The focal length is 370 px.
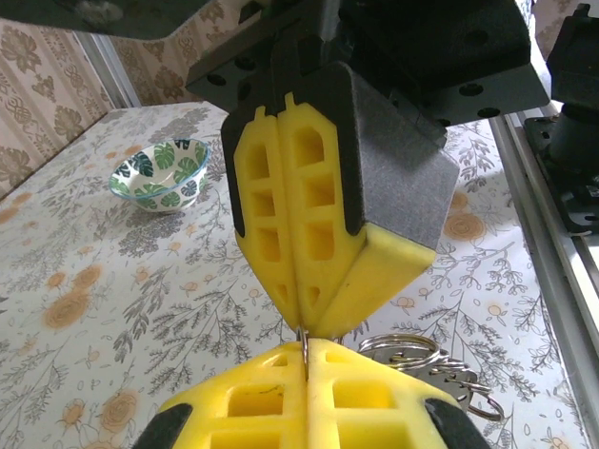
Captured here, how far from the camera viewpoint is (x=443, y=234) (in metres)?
0.35

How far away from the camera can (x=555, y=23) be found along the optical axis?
554 millimetres

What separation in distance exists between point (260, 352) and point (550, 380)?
205mm

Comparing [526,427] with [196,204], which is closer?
[526,427]

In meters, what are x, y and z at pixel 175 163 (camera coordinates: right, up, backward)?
(-0.165, 0.082, -0.493)

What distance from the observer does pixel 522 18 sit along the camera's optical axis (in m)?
0.09

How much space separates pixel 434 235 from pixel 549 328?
0.753ft

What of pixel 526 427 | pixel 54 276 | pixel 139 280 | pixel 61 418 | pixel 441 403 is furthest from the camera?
pixel 54 276

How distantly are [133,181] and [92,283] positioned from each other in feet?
0.46

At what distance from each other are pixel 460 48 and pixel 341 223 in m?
0.06

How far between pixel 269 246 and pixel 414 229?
0.04 metres

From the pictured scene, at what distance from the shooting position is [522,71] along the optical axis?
0.316 ft

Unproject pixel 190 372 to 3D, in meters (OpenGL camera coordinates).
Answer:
(-0.086, -0.118, -0.294)

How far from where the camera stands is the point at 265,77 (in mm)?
105

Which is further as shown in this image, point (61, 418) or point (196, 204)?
point (196, 204)

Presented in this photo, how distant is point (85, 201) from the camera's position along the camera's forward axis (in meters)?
0.52

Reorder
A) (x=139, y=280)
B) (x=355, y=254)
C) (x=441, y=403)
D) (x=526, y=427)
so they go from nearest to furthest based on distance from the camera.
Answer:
(x=441, y=403) < (x=355, y=254) < (x=526, y=427) < (x=139, y=280)

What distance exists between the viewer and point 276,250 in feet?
0.37

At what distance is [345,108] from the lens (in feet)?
0.27

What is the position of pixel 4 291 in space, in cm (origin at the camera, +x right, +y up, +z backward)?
(-32.6, -7.4, -40.7)

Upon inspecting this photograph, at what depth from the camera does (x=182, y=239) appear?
0.42 meters

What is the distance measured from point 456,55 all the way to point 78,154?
0.69 meters

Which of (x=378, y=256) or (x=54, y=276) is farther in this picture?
(x=54, y=276)
